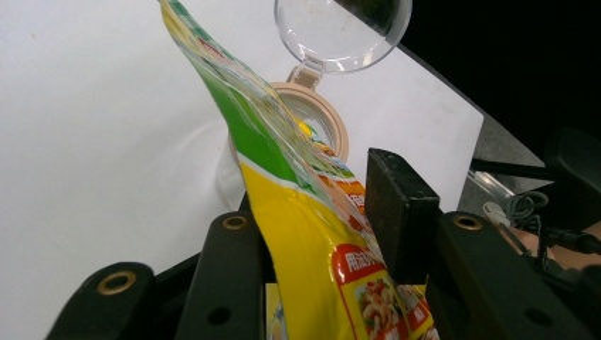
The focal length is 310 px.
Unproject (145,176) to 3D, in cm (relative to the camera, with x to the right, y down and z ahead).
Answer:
(-12.5, 0.6, 24.8)

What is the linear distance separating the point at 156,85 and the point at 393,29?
21.2 centimetres

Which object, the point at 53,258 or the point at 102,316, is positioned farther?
the point at 53,258

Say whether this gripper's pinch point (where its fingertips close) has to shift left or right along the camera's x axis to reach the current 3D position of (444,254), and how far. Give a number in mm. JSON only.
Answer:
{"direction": "right", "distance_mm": 24}

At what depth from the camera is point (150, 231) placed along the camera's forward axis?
23.4cm

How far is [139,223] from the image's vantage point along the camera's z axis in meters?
0.234

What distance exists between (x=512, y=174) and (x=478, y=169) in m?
0.128

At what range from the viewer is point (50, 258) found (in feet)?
0.677

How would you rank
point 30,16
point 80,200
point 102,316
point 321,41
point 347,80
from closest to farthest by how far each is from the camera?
point 102,316, point 321,41, point 80,200, point 30,16, point 347,80

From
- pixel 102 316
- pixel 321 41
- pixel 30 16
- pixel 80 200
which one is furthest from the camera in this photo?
pixel 30 16

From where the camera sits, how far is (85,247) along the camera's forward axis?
0.708ft

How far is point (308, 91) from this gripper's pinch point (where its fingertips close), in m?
0.124

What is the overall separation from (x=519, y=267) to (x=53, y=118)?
305mm

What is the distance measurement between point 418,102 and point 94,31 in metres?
0.366

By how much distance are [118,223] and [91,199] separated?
0.027m

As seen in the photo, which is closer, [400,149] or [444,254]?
[444,254]

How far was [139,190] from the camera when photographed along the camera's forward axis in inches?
9.55

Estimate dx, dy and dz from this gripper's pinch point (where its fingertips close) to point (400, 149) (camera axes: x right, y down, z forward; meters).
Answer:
(0.107, -0.030, 0.244)

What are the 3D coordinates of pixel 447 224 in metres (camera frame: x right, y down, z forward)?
(0.037, 0.014, 0.076)

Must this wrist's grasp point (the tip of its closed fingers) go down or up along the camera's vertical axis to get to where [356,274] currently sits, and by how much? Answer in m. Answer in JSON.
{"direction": "down", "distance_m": 0.019}

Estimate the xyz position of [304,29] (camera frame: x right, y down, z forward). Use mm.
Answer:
(3, -90, 196)

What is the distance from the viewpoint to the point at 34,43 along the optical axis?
25.8cm

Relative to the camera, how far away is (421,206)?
7.8 cm

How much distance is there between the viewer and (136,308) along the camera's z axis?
55mm

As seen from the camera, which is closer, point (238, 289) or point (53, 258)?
point (238, 289)

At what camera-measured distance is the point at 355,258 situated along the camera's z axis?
0.078 m

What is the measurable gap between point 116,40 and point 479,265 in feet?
1.102
